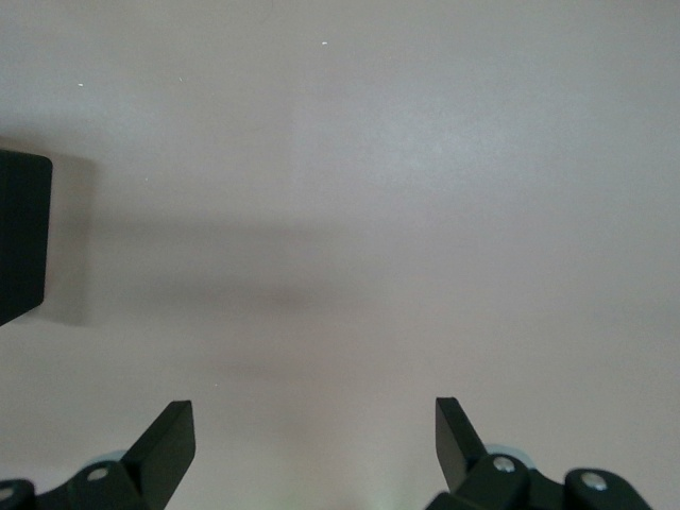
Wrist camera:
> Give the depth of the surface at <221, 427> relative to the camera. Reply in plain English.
The camera is 64.1 cm from the surface at <221, 427>.
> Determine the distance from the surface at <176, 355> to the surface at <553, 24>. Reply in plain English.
Around 69.1 cm.
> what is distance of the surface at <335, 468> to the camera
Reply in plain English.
That's 64.7 cm.
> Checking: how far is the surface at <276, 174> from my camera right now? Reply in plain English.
Looks like 56.6 cm.
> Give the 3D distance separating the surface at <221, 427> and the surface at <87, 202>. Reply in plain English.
~39.2 cm
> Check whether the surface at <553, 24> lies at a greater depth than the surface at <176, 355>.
no
